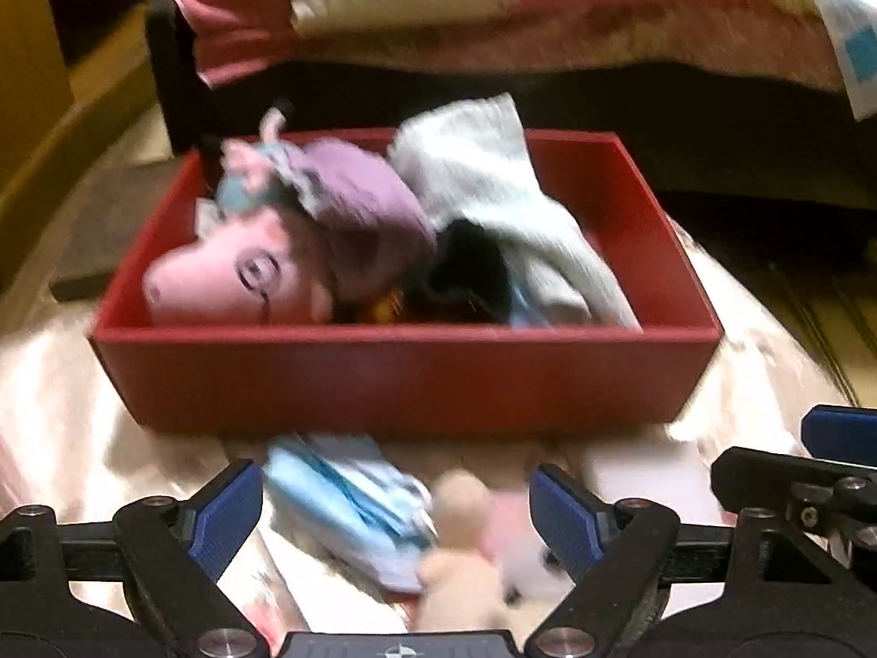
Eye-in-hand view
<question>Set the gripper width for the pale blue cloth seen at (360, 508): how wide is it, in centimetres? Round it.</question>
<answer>5 centimetres</answer>
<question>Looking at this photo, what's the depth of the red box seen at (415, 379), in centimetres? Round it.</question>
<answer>24 centimetres</answer>
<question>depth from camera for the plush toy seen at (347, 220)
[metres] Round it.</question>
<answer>0.25 metres</answer>
